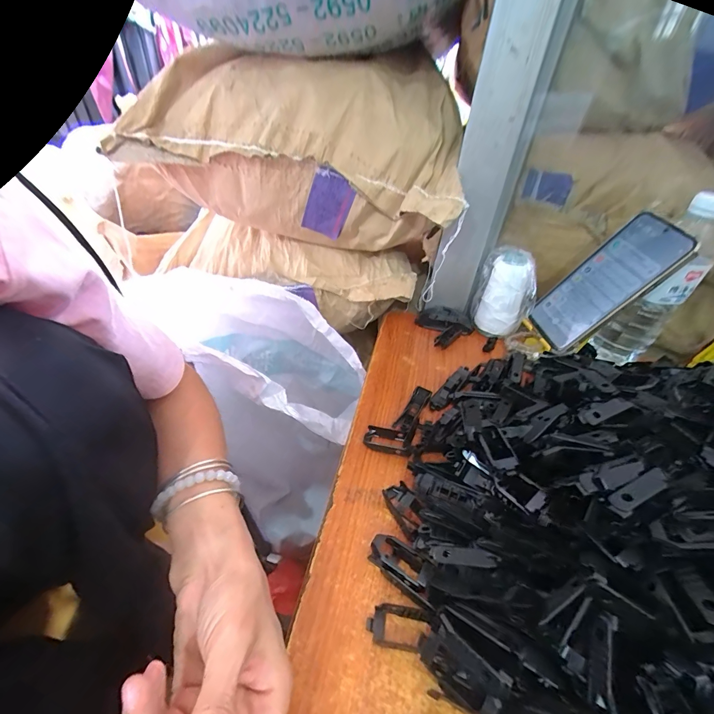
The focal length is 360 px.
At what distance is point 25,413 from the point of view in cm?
16.0

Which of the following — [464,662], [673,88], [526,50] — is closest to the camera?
[464,662]

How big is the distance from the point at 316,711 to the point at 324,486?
0.560m

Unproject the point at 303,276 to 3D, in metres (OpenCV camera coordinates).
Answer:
(-0.084, -0.126, 0.561)

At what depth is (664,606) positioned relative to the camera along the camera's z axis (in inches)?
8.05

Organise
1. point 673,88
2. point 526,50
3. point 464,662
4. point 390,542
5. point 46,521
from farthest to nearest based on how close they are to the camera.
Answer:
point 673,88 > point 526,50 > point 390,542 > point 464,662 > point 46,521

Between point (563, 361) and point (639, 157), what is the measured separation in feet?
1.009

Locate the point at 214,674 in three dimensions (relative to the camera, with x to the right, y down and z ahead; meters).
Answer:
(-0.067, 0.148, 0.167)

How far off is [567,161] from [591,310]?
0.841 feet

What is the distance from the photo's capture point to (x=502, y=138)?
408 millimetres

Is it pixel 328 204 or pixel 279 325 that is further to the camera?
pixel 279 325

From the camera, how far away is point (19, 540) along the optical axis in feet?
0.593

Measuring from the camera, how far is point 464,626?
216 millimetres

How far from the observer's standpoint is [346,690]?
216 millimetres

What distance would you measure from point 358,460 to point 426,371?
15.8 centimetres

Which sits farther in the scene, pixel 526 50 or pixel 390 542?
pixel 526 50

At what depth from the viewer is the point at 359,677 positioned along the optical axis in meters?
0.222

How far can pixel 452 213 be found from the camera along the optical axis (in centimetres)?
40.7

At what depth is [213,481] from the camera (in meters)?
0.274

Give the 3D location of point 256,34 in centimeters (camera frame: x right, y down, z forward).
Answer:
(-11.0, -35.3, 39.2)

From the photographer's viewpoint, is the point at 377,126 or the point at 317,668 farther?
the point at 377,126

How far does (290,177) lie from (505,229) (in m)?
0.306

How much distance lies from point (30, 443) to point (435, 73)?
606 millimetres
